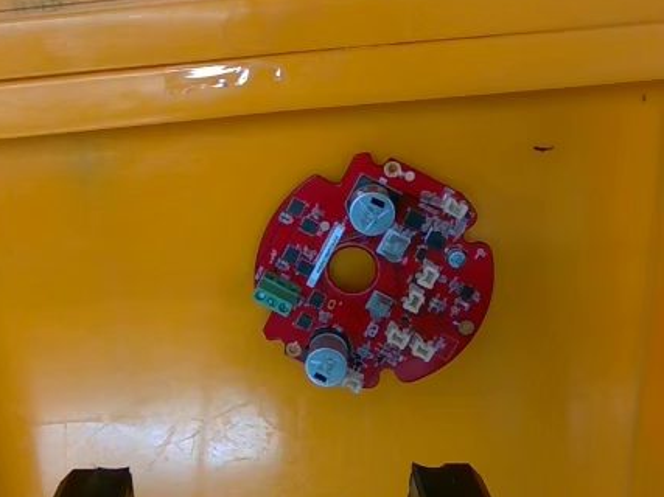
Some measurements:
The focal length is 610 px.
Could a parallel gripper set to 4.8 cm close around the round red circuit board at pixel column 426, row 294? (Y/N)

N

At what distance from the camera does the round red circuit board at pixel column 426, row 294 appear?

23.5 cm

